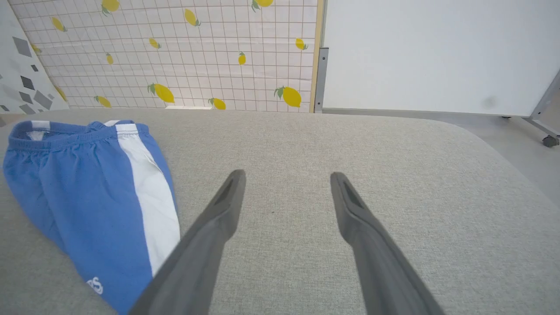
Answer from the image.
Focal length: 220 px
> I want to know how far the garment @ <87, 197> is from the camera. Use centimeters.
I'd say 23.3 cm.
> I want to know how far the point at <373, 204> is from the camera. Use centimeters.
Approximately 25.9 cm.
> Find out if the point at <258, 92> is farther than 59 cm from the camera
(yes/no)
yes
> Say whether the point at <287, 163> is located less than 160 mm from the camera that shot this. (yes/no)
no
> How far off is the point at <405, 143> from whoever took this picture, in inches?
14.6 in.
